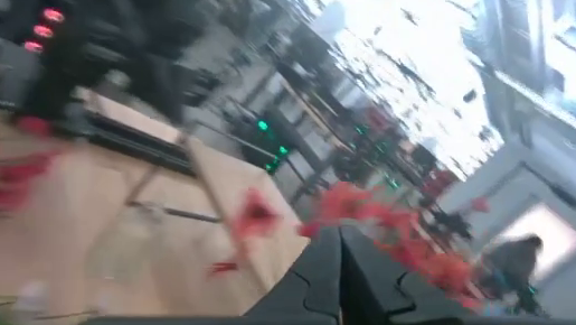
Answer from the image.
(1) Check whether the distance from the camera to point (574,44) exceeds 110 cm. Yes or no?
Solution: Yes
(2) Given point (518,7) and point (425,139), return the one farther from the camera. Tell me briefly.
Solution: point (425,139)
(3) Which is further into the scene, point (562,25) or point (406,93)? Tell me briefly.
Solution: point (406,93)
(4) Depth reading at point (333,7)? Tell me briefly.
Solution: Somewhere near 382 cm.
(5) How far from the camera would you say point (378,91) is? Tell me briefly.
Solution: Estimated at 364 cm.
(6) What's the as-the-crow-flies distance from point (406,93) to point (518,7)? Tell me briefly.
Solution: 113 cm
